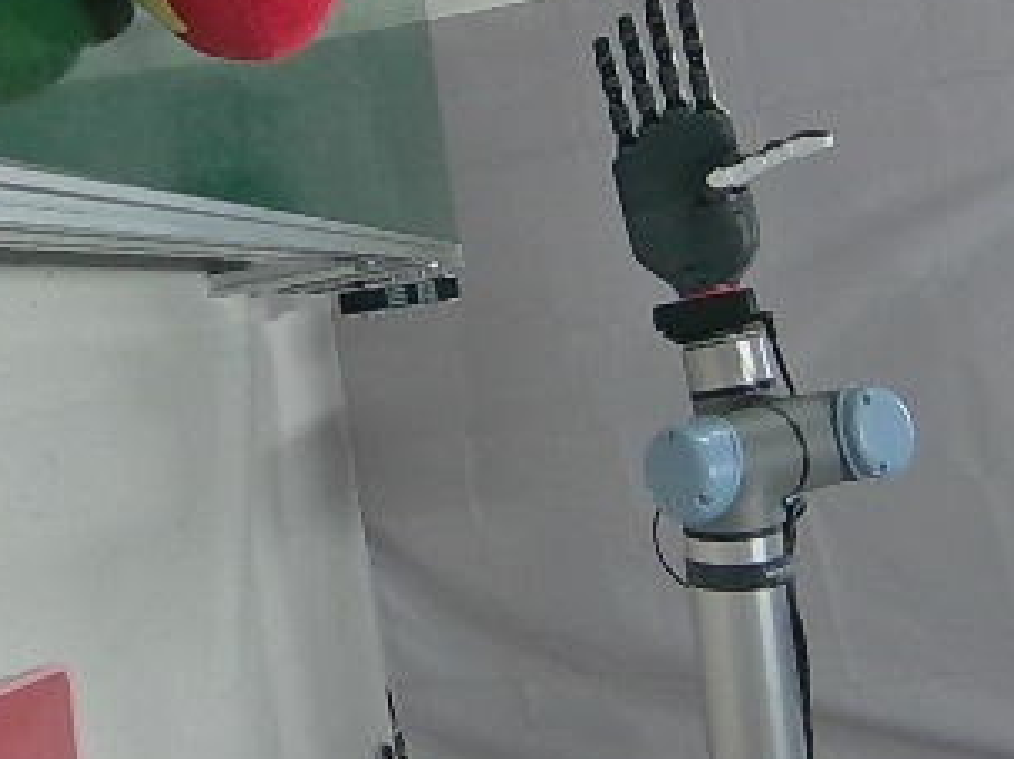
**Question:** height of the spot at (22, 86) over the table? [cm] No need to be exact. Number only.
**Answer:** 0

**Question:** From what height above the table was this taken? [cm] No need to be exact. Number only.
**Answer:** 20

